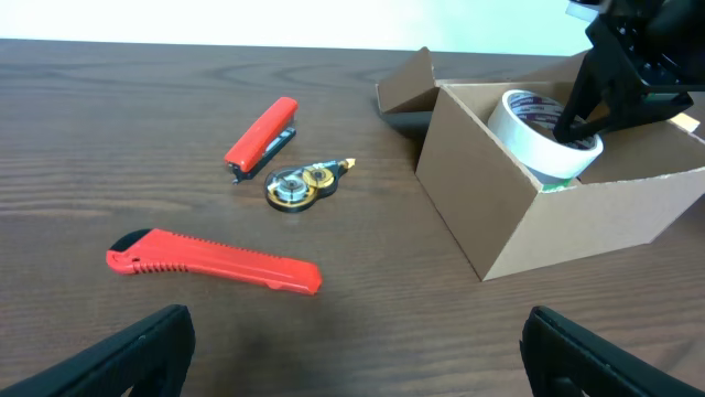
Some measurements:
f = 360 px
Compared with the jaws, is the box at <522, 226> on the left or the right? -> right
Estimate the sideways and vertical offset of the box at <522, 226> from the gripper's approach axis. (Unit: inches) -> right: 4.4 / down: 1.9
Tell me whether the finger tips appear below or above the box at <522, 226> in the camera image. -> below
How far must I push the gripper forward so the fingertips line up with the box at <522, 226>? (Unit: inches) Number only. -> 5.3
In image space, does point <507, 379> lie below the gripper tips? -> yes
